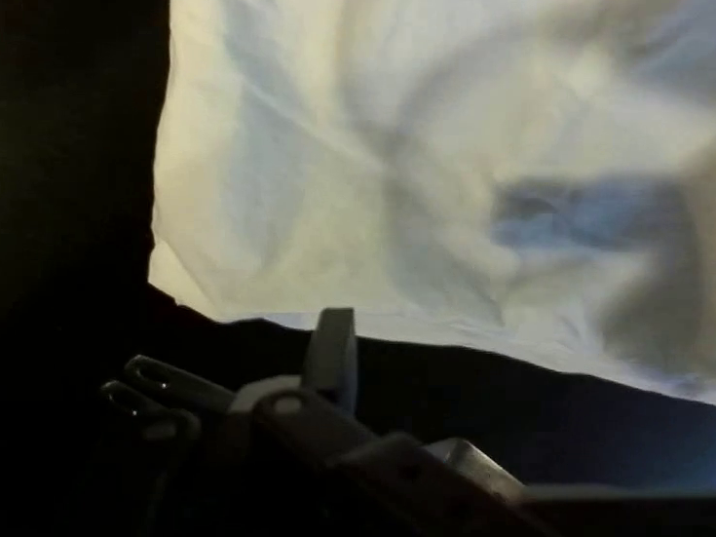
[request] How far does the towel near column 471, row 82 sit from point column 112, row 139, in meters?
[reply] about 0.160 m
[request] How far does point column 145, row 181 sit from point column 435, row 494, in meters?
[reply] about 0.276 m
[request] How far does point column 205, row 195 sit from point column 530, row 19, in meters?
[reply] about 0.164 m
